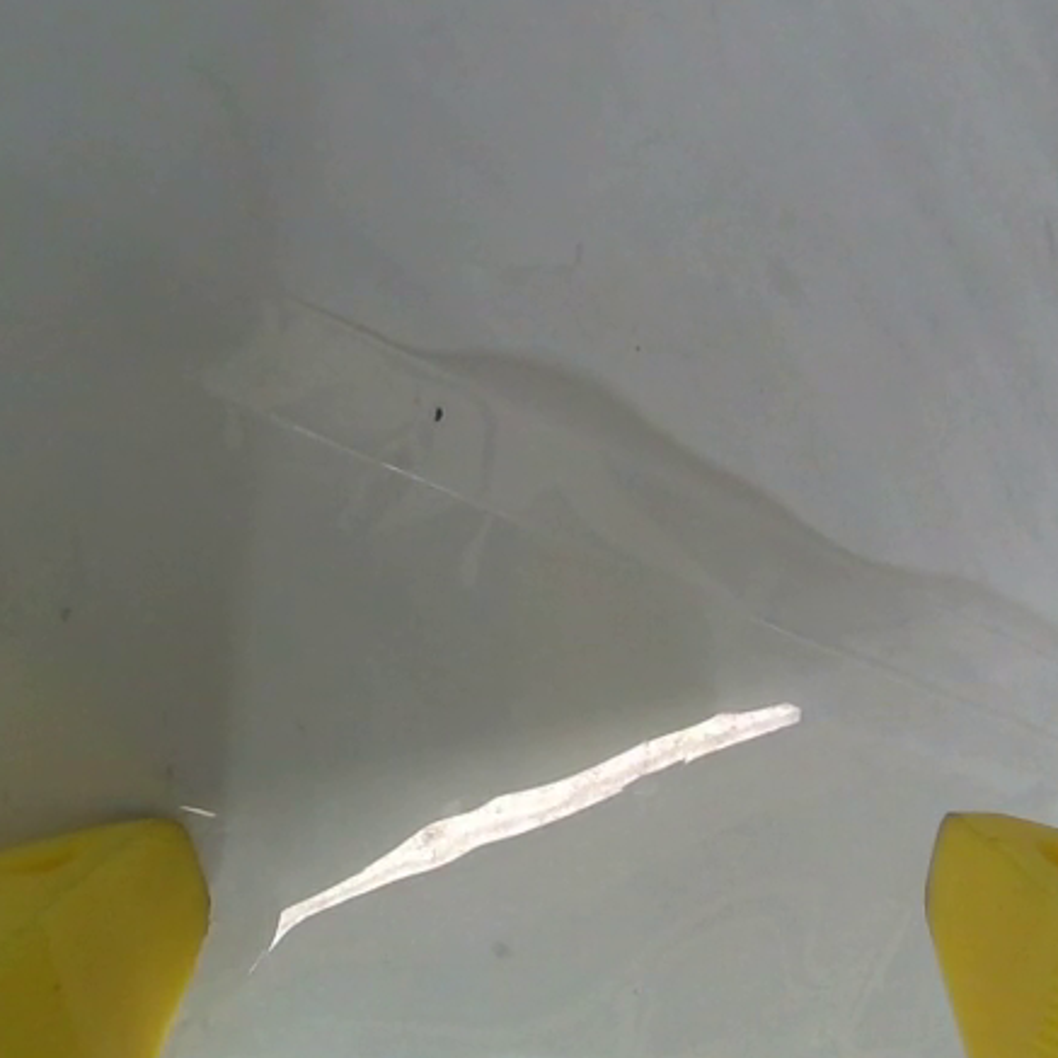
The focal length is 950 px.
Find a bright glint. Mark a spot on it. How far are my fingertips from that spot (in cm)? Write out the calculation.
Where the fingertips would meet: at (553, 867), depth ≈ 9.3 cm
Bright glint: at (553, 800), depth ≈ 10.4 cm
Ahead = object depth − fingertip depth = 10.4 − 9.3 = 1.1 cm
Right of the fingertips ≈ 0.0 cm
Down from the fingertips ≈ -0.3 cm
Distance = √(ahead² + right² + down²) = √(1.1² + 0.0² + (-0.3)²) = 1.1 cm
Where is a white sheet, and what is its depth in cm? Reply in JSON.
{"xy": [722, 219], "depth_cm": 9.4}
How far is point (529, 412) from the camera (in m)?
0.091
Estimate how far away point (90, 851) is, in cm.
8.0
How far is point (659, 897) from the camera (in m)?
0.114
